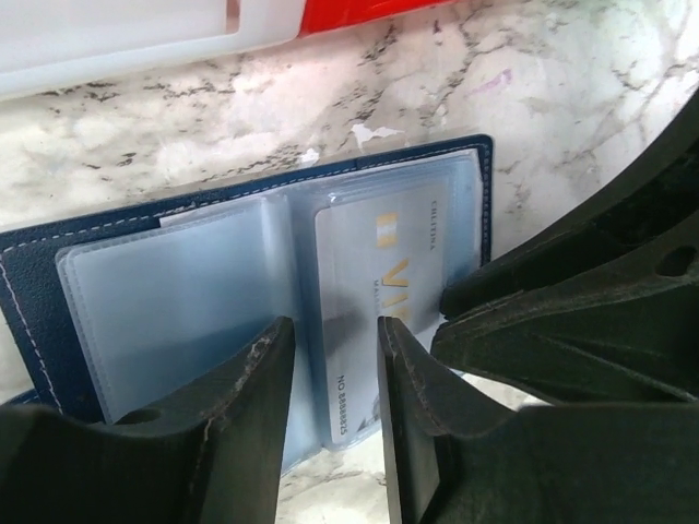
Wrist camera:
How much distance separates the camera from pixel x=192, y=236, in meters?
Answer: It's 0.133 meters away.
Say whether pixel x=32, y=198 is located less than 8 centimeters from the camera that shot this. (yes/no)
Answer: No
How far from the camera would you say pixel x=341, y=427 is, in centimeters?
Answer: 16.8 centimeters.
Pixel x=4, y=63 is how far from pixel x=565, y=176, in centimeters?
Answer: About 20.9 centimeters apart.
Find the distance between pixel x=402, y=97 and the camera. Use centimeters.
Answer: About 16.1 centimeters.
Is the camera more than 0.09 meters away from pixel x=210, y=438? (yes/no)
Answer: No
